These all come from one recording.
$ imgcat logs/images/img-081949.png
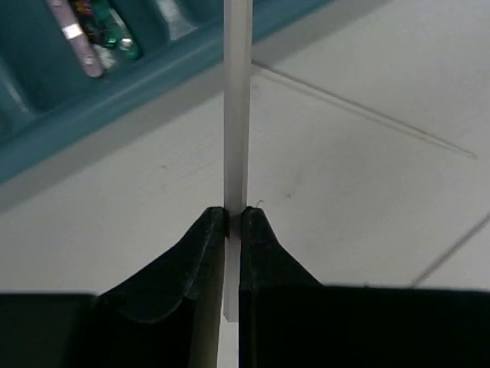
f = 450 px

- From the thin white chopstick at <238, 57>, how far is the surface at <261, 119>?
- around 24.5 centimetres
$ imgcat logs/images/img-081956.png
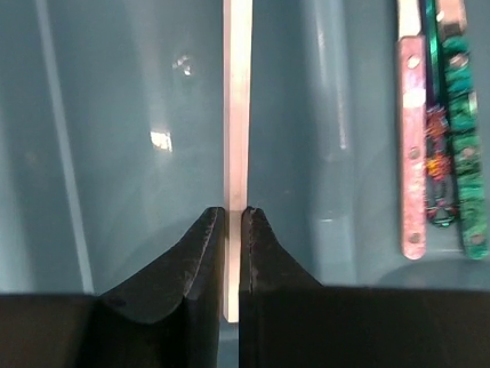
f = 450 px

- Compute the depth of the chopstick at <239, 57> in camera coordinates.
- around 10.8 centimetres
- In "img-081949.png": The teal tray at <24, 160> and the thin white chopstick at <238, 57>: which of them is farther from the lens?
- the teal tray
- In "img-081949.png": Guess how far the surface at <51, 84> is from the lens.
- around 32.6 centimetres
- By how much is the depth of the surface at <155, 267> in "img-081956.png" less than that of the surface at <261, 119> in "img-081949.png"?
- 26.0 centimetres
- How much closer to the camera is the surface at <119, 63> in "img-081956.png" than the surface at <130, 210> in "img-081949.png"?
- 15.5 centimetres
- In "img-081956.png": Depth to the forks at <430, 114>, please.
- around 22.5 centimetres
